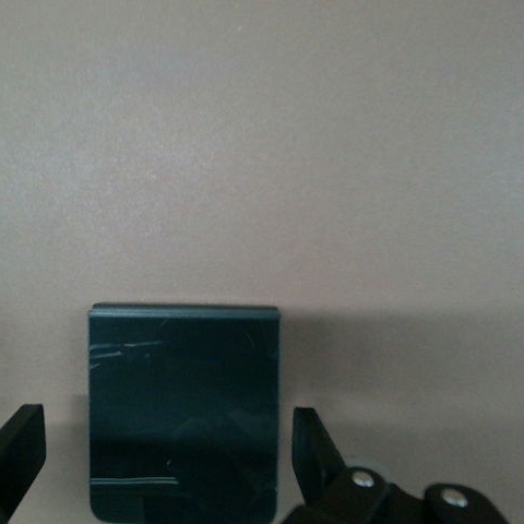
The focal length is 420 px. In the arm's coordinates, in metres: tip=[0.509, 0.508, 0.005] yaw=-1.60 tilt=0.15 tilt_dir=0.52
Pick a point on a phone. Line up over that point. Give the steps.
Phone: at (183, 409)
Going straight down, the gripper lands at: (172, 417)
Gap right in the picture: about 0.005 m
Gap up in the picture: about 0.003 m
Picture right, in the arm's axes = (cos(yaw), sin(yaw)) = (cos(-1.60), sin(-1.60)) = (-0.029, -1.000)
Picture up, in the arm's axes = (-sin(yaw), cos(yaw)) = (1.000, -0.029)
Move = gap right * picture right + gap up * picture up = 0.005 * (-0.029, -1.000) + 0.003 * (1.000, -0.029) = (0.003, -0.005) m
Target = tip + move = (0.509, 0.508) + (0.003, -0.005) = (0.512, 0.503) m
Length of the move = sqrt(0.003^2 + (-0.005)^2) = 0.006 m
Lined up before the move (within 0.02 m)? 0.006 < 0.02, so yes
